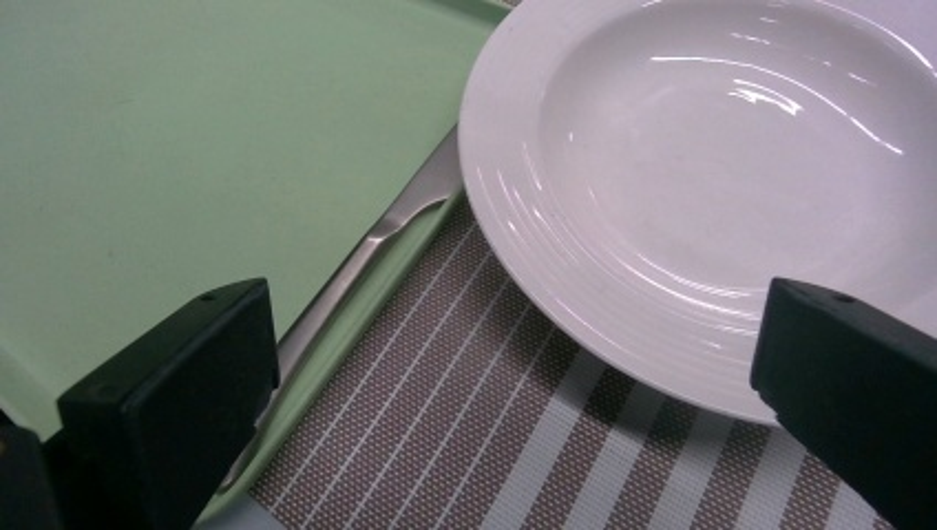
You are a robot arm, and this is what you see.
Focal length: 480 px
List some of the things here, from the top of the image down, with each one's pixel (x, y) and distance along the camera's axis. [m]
- green tray: [155, 155], 0.233 m
- white plate: [644, 173], 0.199 m
- silver knife: [438, 179], 0.211 m
- striped placemat: [460, 405], 0.174 m

